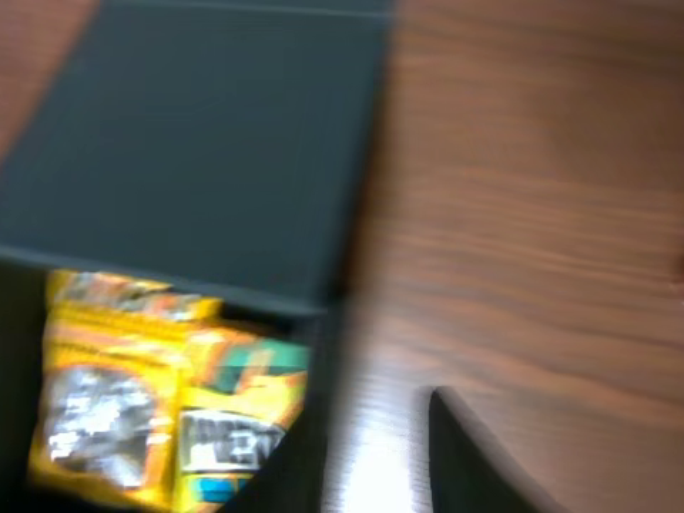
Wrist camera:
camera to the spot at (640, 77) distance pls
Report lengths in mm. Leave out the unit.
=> 239
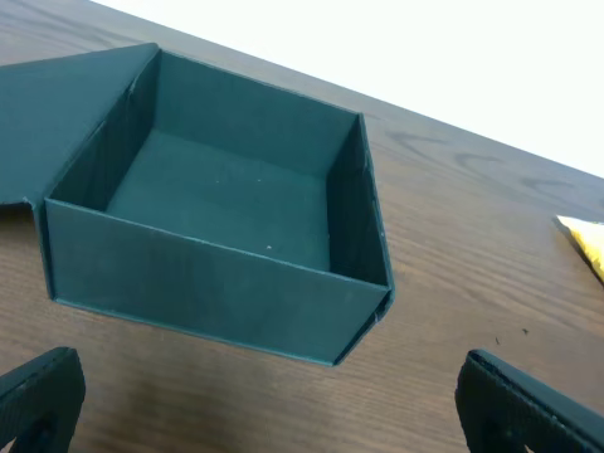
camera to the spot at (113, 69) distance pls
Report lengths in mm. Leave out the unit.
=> 296
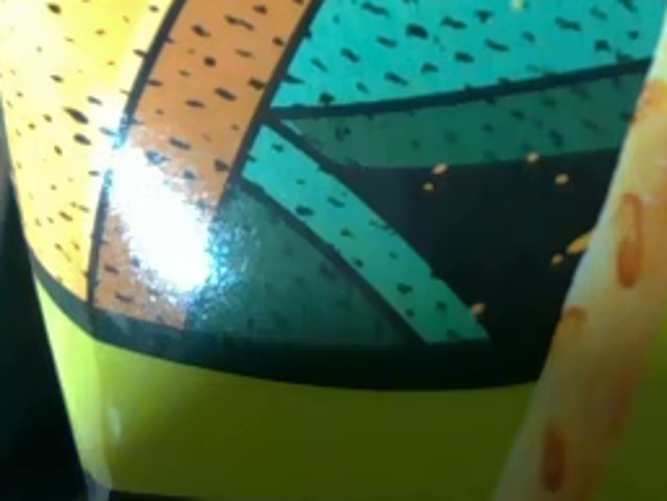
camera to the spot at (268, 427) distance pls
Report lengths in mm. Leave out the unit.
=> 64
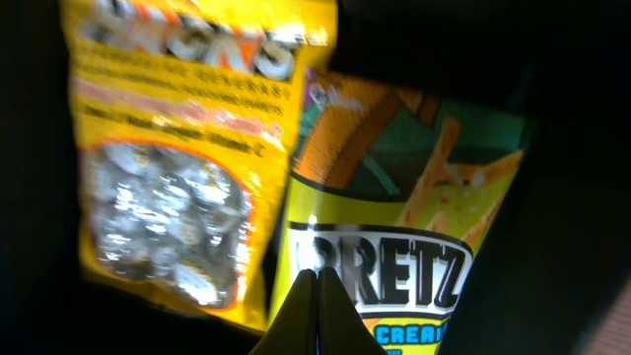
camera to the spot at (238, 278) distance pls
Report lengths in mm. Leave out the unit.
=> 139
